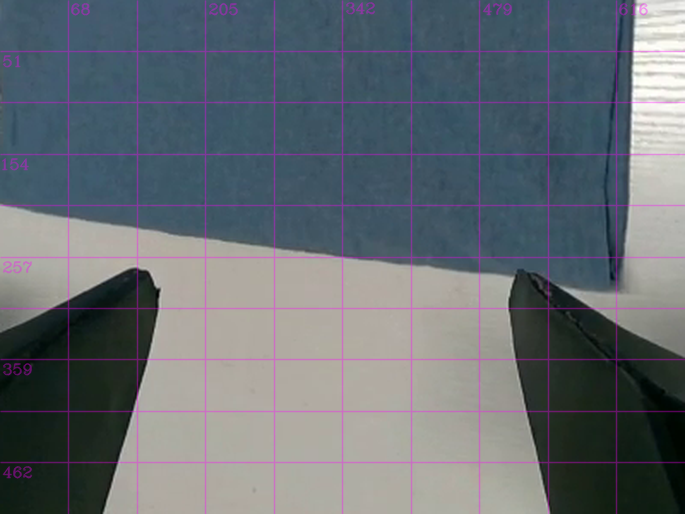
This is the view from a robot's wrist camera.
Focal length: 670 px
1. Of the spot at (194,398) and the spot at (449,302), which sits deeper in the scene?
spot at (194,398)
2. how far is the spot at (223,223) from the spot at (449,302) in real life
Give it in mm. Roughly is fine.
154
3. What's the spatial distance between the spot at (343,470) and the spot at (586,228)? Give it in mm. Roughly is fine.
194
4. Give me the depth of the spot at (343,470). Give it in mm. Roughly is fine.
387
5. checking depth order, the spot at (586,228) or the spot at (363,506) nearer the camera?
spot at (586,228)
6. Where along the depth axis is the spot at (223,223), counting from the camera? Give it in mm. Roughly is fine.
414
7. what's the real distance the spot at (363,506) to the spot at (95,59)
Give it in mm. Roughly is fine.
344
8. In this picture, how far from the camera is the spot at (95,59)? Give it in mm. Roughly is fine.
465
